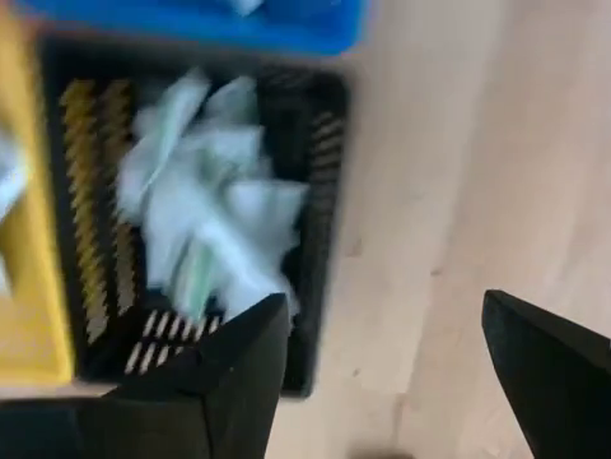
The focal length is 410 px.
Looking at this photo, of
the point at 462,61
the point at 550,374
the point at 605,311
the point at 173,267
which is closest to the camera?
the point at 550,374

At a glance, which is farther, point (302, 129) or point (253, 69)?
point (302, 129)

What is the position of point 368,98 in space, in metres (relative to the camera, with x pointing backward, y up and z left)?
(-0.202, 0.064, -0.031)

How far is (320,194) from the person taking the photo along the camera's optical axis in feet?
0.60

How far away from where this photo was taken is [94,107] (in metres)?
0.18

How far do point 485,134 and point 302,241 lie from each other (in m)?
0.11

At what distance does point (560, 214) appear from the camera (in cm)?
22.1

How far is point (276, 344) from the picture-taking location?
0.305 feet

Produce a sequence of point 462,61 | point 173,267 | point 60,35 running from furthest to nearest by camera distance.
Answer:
point 173,267 → point 462,61 → point 60,35

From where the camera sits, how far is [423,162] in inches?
8.47

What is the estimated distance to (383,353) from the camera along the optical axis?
267 millimetres

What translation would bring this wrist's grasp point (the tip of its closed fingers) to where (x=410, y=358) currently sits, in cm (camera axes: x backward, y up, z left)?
(-16.1, -6.6, -5.0)

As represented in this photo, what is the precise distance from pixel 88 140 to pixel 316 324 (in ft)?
0.42

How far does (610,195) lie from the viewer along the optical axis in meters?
0.22

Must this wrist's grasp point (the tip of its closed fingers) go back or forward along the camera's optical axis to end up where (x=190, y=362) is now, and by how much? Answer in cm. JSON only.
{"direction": "back", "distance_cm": 3.8}

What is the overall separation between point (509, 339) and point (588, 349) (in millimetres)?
21

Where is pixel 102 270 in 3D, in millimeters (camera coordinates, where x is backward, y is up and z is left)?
(-206, -20, 96)

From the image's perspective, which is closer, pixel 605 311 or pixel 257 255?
pixel 257 255

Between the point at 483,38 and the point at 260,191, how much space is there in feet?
0.41

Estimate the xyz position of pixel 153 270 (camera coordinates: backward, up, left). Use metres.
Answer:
(-0.224, -0.022, 0.079)

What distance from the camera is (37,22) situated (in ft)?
0.48

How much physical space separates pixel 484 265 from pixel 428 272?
0.03 m

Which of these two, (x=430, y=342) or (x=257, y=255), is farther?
(x=430, y=342)

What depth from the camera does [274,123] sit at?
19.9 cm

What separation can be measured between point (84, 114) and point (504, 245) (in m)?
0.22

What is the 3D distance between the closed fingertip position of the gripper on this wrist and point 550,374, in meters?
0.04

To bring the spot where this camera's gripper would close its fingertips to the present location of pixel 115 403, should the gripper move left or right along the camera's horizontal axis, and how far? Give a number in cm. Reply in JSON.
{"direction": "left", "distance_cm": 3.9}
